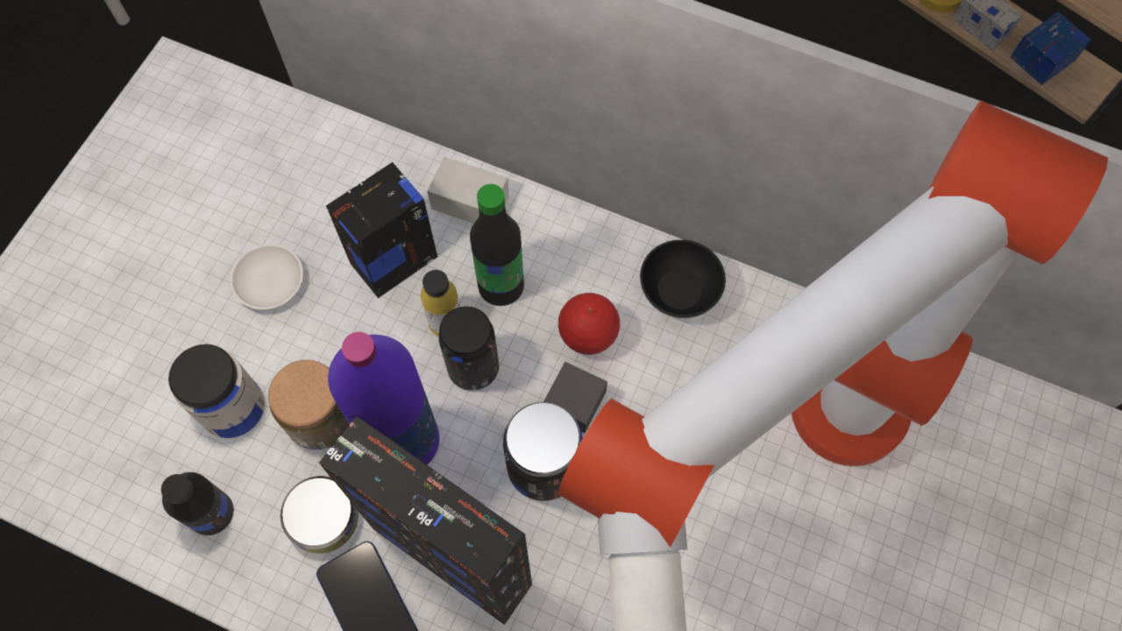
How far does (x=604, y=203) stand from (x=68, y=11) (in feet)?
4.573

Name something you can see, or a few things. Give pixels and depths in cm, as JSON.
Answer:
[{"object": "box", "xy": [461, 188], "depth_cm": 132.6}]

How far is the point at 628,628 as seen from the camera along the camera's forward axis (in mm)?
917

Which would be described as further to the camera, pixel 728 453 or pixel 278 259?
pixel 278 259

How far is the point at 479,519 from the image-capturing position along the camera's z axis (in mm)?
907

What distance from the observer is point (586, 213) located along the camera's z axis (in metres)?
1.368

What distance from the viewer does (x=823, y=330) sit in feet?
2.969

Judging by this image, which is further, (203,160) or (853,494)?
(203,160)

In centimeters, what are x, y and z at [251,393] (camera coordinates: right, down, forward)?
(-36.3, 9.1, 120.0)

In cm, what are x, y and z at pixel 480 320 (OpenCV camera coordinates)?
(-9.2, 0.6, 117.2)

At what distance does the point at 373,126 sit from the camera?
1420 mm

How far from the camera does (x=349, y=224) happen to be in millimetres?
1184

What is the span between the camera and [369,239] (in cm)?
118.8

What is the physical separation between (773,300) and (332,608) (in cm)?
65.7

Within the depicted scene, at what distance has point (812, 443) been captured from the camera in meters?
1.225

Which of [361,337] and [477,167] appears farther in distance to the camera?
[477,167]

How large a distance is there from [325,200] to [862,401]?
28.97 inches

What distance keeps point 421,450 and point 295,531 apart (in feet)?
0.551
